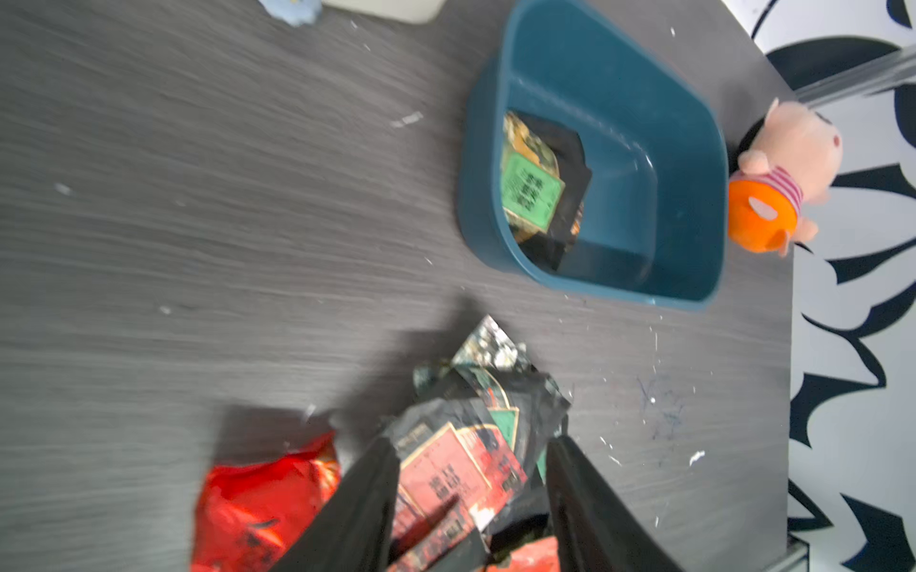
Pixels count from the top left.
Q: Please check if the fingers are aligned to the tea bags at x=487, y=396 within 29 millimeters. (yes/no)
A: No
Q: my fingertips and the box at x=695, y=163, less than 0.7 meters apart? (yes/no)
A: Yes
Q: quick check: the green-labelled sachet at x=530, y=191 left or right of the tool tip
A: Right
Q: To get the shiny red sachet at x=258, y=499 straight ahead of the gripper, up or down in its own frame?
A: Down
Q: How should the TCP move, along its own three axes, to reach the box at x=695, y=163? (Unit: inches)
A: 8.3 inches to the right; 1.7 inches up; 9.5 inches forward
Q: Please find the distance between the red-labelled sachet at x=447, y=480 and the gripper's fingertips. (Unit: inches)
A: 3.9 inches
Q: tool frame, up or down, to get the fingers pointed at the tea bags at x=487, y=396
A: Down
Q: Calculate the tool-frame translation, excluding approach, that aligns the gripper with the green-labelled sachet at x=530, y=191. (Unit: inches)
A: 1.8 inches to the right; 1.5 inches up
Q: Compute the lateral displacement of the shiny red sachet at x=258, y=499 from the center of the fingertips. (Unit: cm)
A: 8.8 centimeters to the left
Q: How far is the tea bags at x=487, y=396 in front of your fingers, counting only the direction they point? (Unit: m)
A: 0.077 meters
